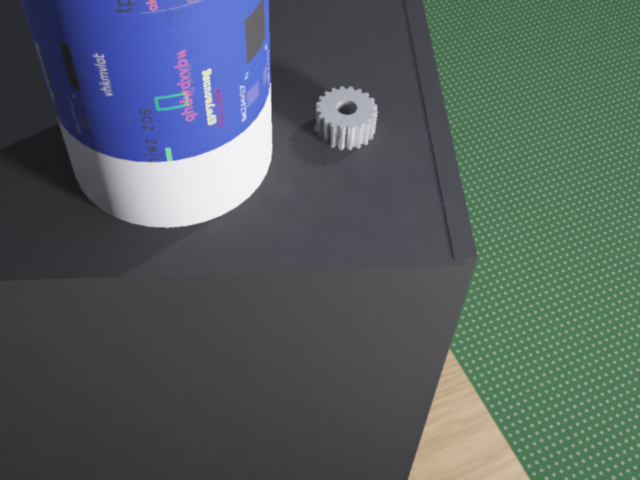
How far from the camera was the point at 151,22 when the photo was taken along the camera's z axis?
25.9cm

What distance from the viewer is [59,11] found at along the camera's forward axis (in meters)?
0.261

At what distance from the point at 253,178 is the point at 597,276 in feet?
6.122

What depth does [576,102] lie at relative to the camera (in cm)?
244.1

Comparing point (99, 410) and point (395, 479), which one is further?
point (395, 479)

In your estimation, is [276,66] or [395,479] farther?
[395,479]

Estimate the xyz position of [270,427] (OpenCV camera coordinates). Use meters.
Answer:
(-0.027, 0.102, 0.450)

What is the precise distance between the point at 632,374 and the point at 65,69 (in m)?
1.847

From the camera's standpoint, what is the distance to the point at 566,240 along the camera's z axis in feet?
6.989

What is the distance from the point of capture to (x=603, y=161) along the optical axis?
7.551 ft

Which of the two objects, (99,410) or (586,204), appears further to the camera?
(586,204)

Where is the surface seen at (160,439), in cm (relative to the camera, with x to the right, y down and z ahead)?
(-8.8, 11.0, 45.4)

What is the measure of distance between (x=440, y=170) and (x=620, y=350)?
172.9 cm

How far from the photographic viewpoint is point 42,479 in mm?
489

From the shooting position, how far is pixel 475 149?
2314 mm

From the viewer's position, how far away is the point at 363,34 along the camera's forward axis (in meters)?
0.420

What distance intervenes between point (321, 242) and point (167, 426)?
16.3 centimetres
